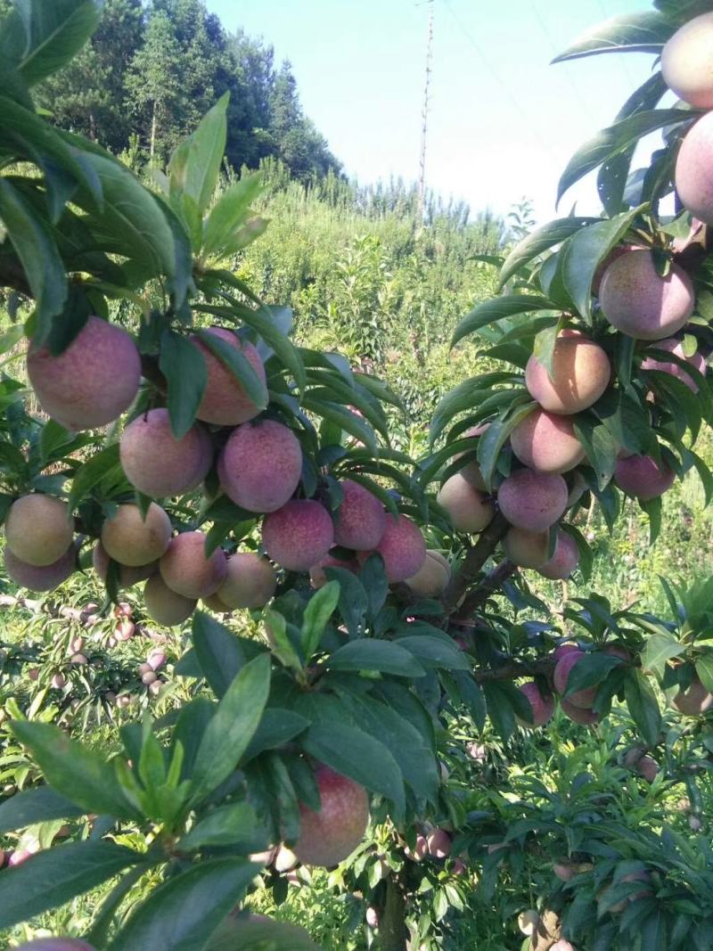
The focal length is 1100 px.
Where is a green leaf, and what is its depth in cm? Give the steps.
Location: (230, 727)
Endpoints: (194, 802), (266, 653)
Apparent size = sqrt((266 - 194)^2 + (802 - 653)^2) = 165 px
Physical size ≈ 7.0 cm
Depth = focal length * physical size / apparent size = 1100 * 7.0 / 165 = 46.7 cm
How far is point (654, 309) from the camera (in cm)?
64.5
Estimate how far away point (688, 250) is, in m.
0.685
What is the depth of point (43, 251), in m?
0.464
